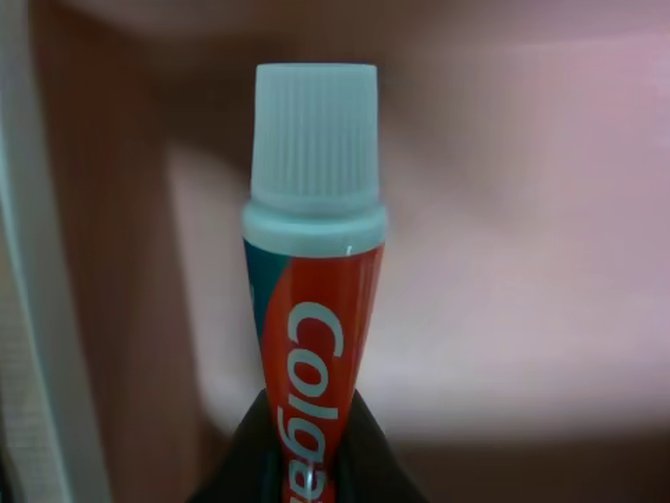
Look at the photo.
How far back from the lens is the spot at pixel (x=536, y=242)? about 16.9 cm
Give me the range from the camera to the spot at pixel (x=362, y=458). about 6.4 cm
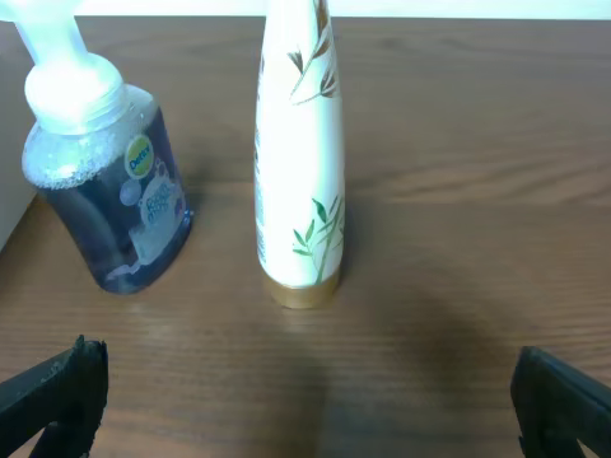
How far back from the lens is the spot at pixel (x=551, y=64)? about 45.1 cm
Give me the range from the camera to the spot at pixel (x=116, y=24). about 52.7 cm
